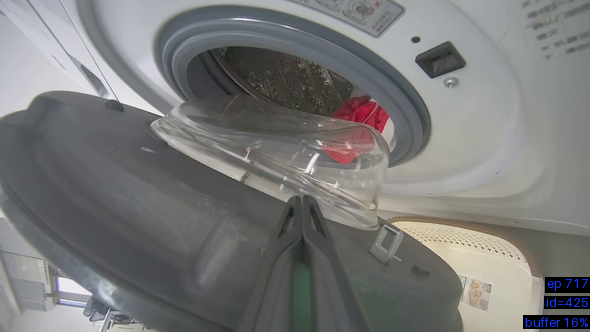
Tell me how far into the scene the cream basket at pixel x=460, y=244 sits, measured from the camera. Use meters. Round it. ~0.44 m
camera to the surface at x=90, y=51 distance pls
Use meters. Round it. ~0.28 m
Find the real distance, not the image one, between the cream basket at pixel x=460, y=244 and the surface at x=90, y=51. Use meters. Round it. ~0.68 m
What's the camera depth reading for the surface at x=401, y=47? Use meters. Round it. ~0.14 m
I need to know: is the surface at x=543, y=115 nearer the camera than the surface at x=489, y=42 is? no
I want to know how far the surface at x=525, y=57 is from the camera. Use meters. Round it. ~0.12 m
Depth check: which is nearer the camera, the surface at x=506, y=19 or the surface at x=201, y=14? the surface at x=506, y=19
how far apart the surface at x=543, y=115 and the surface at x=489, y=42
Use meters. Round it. ~0.08 m
